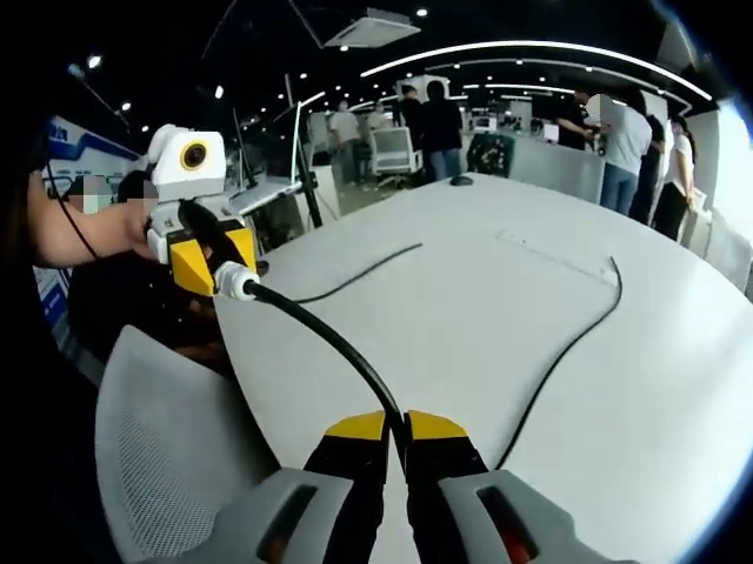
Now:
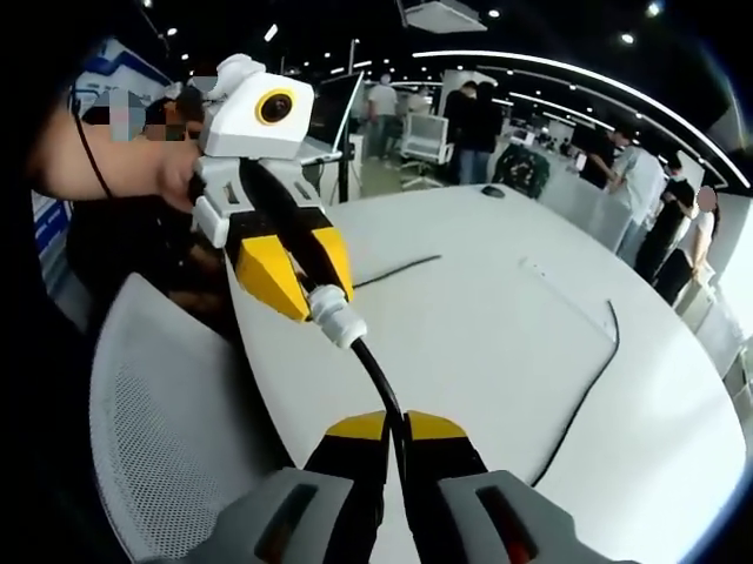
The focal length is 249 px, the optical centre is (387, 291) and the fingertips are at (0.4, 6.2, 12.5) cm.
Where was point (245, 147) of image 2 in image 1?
[180, 190]
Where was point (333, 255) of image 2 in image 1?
[240, 244]
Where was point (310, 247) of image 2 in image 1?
[222, 243]
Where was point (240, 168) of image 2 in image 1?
[179, 207]
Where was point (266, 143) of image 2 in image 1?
[195, 184]
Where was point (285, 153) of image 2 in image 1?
[213, 189]
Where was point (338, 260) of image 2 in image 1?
[243, 246]
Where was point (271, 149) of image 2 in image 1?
[201, 188]
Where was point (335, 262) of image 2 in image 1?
[240, 248]
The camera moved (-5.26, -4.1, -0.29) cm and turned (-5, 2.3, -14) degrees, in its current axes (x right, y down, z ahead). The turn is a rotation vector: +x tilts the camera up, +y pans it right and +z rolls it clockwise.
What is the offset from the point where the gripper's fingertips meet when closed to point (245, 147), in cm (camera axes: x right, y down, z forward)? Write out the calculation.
Same point in image 1: (180, 190)
Lens distortion: too large to triangulate
Depth by eye ≈ 13.1 cm
Right of the camera ≈ -9.9 cm
Down from the camera ≈ -10.0 cm
Offset = (right, down, depth) - fingertips = (-9.9, -10.0, 13.1) - (0.4, 6.2, 12.5) = (-10.3, -16.2, 0.6) cm
Would closing now pinch that exact spot? no
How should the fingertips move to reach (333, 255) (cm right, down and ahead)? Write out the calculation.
Same point in image 1: (240, 244)
Lens distortion: too large to triangulate
Depth by eye ≈ 14.0 cm
Right of the camera = (x - centre x) * depth / focal length = (333 - 387) * 14.0 / 249 = -3.0 cm
Down from the camera = (y - centre y) * depth / focal length = (255 - 291) * 14.0 / 249 = -2.0 cm
Offset = (right, down, depth) - fingertips = (-3.0, -2.0, 14.0) - (0.4, 6.2, 12.5) = (-3.4, -8.2, 1.5) cm
Would closing now pinch that exact spot? no
